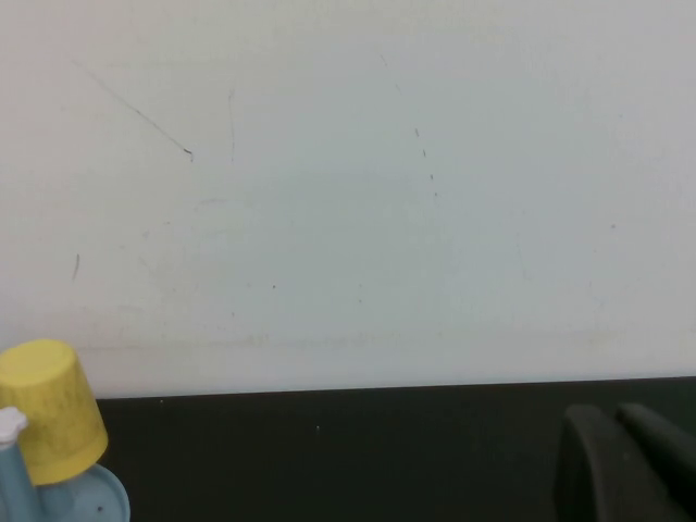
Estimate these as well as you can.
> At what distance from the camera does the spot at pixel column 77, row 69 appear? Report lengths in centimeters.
approximately 44.8 cm
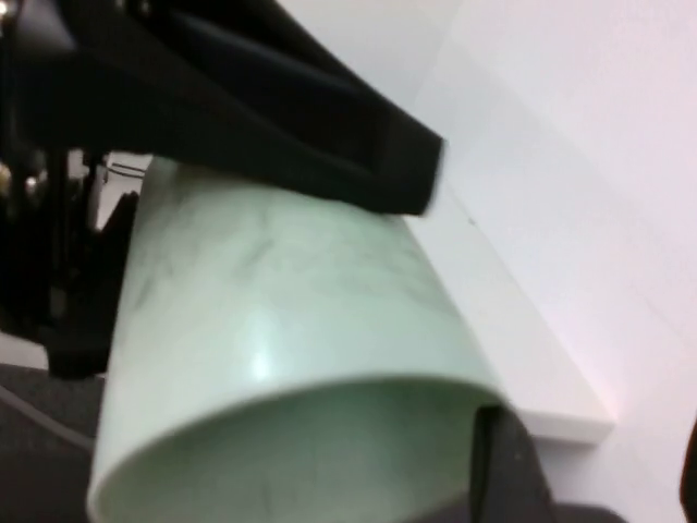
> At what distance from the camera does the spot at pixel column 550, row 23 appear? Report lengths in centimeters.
approximately 74.1 cm
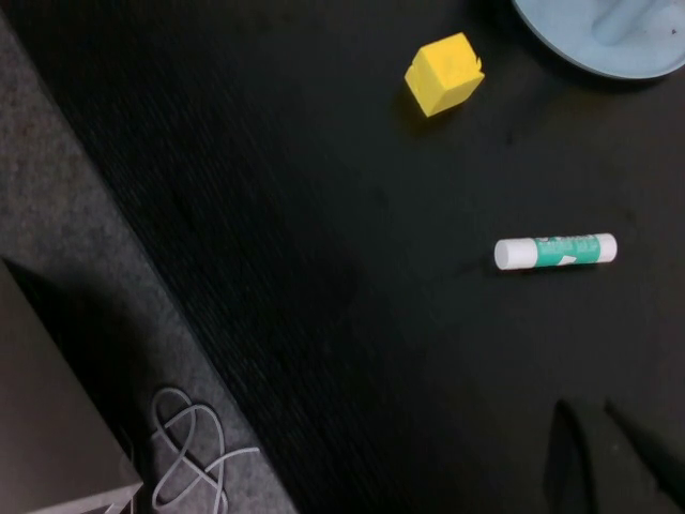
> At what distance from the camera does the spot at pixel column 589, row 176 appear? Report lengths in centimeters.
approximately 49.0 cm
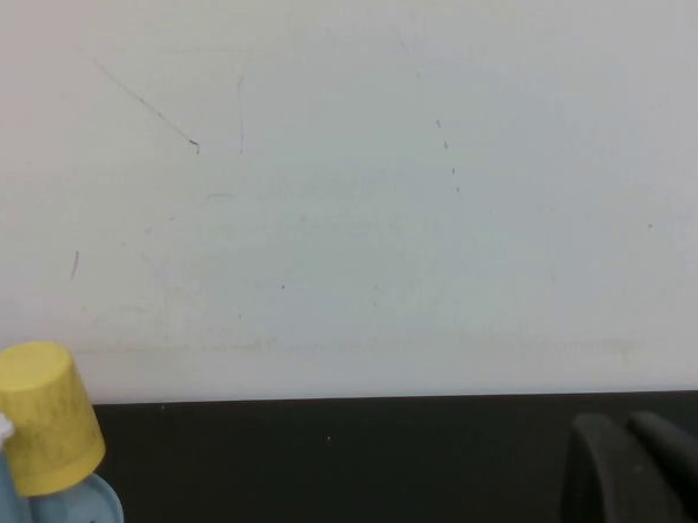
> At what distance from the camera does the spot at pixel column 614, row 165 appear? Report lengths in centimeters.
approximately 50.7 cm
